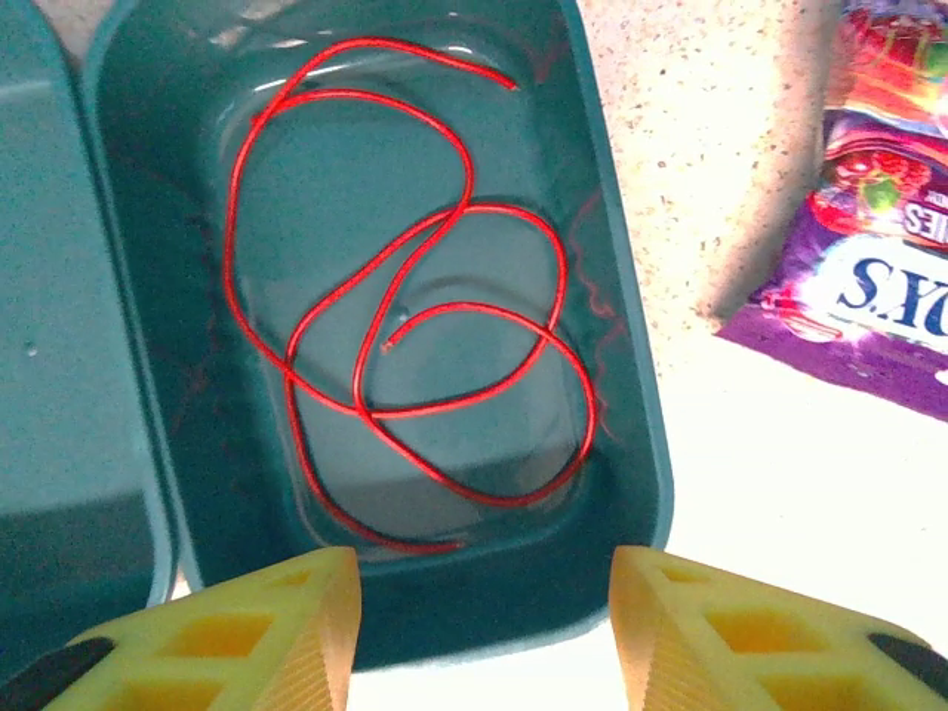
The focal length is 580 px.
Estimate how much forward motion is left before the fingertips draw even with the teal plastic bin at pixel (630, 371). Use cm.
10.6 centimetres

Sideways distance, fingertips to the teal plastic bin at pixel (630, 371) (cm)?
Right by 5.0 centimetres

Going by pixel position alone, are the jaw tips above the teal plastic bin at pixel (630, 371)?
No

